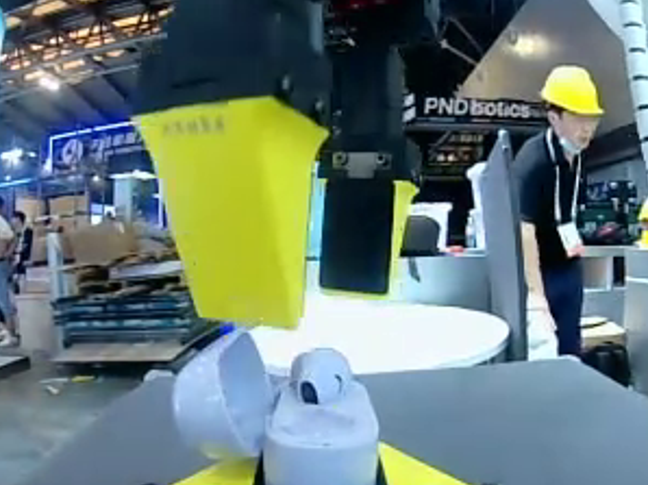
Q: What does the earbud measure across?
A: 1.4 centimetres
Q: depth from camera for the earbud
A. 10.2 centimetres
B. 17.4 centimetres
A: A.
